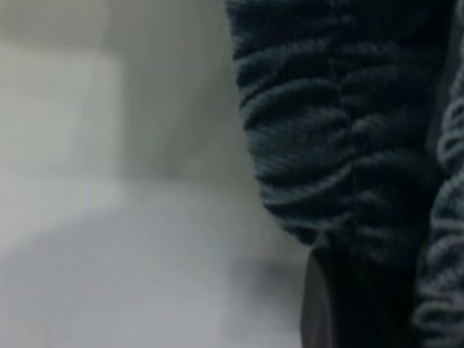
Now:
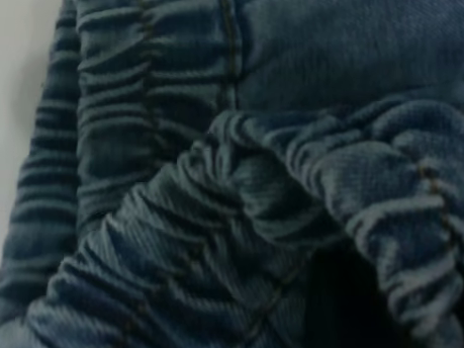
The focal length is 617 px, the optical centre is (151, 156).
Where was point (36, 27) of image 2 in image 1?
out of view
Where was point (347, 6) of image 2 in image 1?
out of view
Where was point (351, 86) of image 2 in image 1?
out of view
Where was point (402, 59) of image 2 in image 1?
out of view
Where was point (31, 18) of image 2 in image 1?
out of view
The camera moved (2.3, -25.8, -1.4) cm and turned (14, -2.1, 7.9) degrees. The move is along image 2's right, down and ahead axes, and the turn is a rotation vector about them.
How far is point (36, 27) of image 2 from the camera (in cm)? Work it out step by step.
Match in image 1: out of view, so can't triangulate
Depth ≈ 18.2 cm
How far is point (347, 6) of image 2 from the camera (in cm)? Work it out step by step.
Match in image 1: out of view, so can't triangulate
Depth ≈ 18.1 cm
